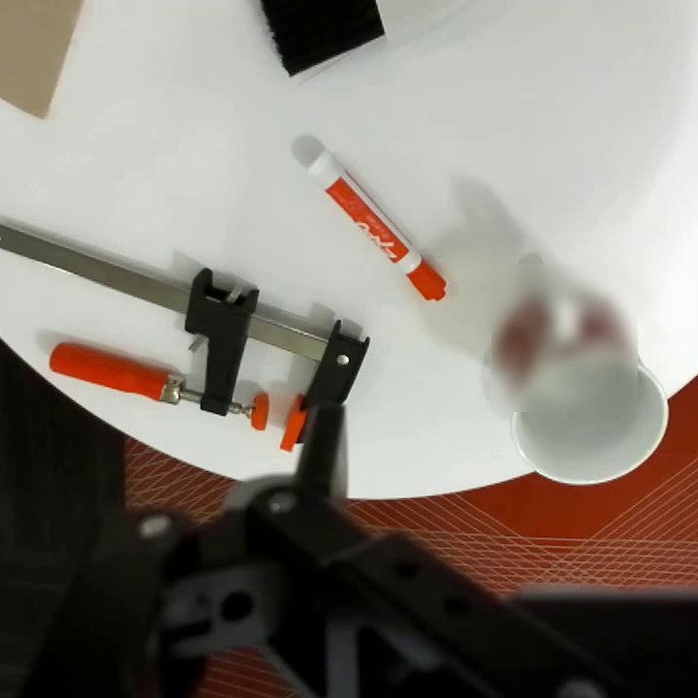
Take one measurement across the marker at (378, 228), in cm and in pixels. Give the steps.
Actual size ≈ 12.1 cm
Edges: (315, 158), (441, 298)
Size in pixels = √((441 - 315)² + (298 - 158)²) = 188 px
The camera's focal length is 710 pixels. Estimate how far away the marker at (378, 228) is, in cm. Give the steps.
Depth = focal length × actual size / size in pixels = 710 × 12.1 / 188 = 45.7 cm
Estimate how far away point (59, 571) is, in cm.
154.0
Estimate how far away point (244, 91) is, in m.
0.420
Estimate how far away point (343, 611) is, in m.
0.092
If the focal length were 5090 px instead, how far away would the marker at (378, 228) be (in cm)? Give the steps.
Depth = focal length × actual size / size in pixels = 5090 × 12.1 / 188 = 327.6 cm
